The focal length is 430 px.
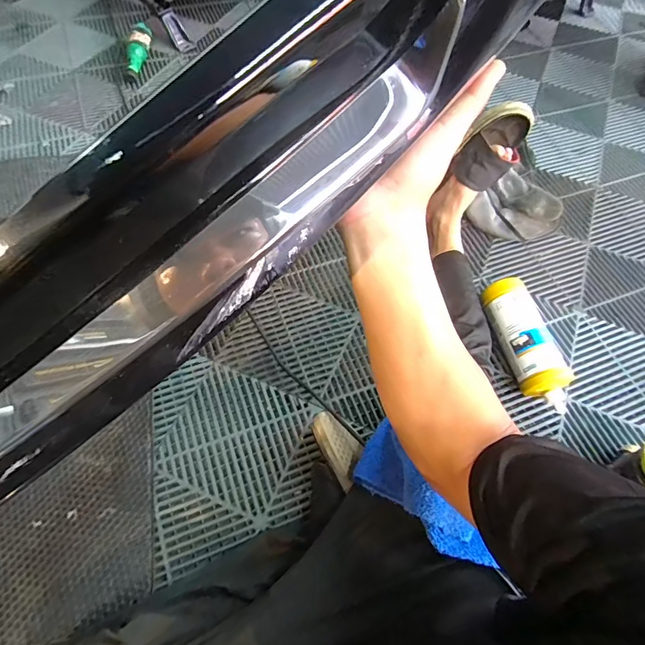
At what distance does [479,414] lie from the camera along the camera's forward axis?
347 millimetres

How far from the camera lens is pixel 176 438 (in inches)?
27.14

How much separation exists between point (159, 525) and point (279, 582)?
23.0cm

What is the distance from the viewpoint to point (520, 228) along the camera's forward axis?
93.4cm

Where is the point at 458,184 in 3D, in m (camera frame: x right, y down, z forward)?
(0.264, -0.269, 0.838)

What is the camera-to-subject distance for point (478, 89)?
11.33 inches

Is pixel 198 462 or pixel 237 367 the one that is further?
pixel 237 367

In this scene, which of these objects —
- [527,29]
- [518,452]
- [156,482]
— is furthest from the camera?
[527,29]

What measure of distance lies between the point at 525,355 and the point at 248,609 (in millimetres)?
551

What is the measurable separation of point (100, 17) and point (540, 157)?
132.8 centimetres

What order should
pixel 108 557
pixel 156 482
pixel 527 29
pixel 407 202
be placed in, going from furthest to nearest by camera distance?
pixel 527 29 → pixel 156 482 → pixel 108 557 → pixel 407 202

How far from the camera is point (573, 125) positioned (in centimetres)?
112.5

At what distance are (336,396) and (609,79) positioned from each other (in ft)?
4.034

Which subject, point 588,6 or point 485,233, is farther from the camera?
point 588,6

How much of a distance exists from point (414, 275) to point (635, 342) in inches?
28.79

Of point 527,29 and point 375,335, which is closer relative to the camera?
point 375,335

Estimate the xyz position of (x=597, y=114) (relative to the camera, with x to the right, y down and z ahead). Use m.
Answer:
(0.727, -0.549, 1.140)

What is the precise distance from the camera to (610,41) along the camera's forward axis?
1.345 meters

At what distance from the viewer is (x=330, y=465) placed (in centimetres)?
59.8

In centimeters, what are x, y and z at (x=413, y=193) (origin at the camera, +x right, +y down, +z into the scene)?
(6.1, -8.7, 29.0)

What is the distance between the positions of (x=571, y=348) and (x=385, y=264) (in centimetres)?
66.6

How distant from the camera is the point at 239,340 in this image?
2.588ft

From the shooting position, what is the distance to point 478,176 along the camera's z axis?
2.687 feet
